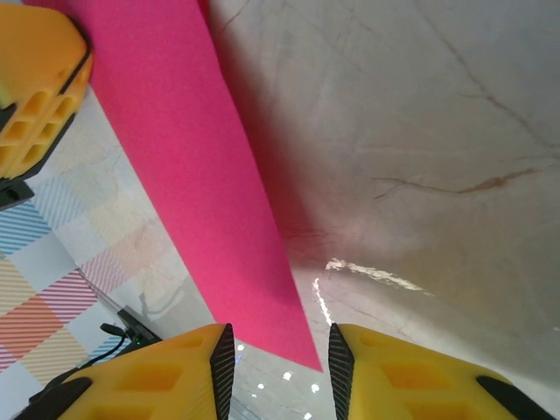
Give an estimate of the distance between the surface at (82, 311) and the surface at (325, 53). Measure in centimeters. approx. 77.0 centimeters
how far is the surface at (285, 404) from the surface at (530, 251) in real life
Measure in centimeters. approx. 20.3 centimeters
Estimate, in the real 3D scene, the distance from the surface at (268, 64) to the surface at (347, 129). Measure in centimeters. approx. 2.4 centimeters
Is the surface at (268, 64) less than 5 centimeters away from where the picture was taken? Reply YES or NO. NO
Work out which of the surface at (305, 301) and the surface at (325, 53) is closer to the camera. the surface at (325, 53)
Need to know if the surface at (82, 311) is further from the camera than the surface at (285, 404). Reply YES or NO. YES
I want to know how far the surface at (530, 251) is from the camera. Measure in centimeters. approx. 6.2 centimeters
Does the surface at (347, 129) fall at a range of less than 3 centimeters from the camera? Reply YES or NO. NO
